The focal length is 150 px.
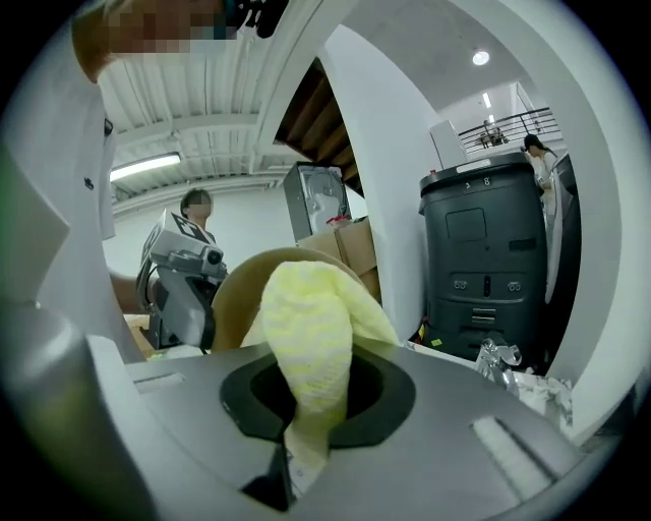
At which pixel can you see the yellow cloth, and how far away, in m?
(310, 321), 0.075 m

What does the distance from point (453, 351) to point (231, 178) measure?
11.998ft

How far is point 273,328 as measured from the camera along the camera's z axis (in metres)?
0.072

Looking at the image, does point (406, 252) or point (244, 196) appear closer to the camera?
point (406, 252)

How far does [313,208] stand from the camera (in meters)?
1.506

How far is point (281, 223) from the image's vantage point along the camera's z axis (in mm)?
3212

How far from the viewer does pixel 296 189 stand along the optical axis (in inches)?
61.55

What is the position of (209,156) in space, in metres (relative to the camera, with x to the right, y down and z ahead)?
(-1.811, -1.585, 1.799)

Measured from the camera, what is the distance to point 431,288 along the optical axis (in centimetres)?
70.3

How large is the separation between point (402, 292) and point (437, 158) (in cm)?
167.9

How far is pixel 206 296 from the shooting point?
0.505 ft

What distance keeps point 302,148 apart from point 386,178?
1879mm

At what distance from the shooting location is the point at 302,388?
65 mm

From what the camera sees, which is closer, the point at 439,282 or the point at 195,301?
the point at 195,301

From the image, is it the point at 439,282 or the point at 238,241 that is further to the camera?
the point at 238,241

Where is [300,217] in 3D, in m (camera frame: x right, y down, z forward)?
(-0.264, -0.437, 1.621)

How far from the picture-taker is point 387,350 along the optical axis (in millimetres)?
75

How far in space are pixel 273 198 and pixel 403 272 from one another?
3136 mm
